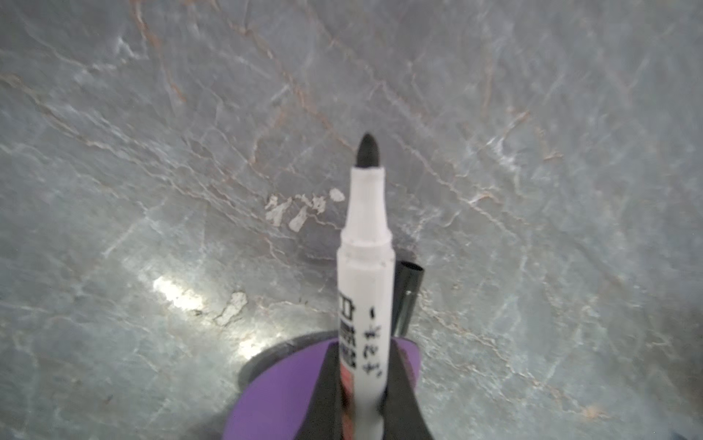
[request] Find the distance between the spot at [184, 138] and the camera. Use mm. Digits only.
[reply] 101
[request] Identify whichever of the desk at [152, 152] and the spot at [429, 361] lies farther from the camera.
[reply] spot at [429, 361]
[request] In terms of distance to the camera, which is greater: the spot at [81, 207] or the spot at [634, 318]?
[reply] spot at [634, 318]
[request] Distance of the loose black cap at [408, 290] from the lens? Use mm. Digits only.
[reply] 126
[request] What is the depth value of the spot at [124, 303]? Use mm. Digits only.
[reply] 103
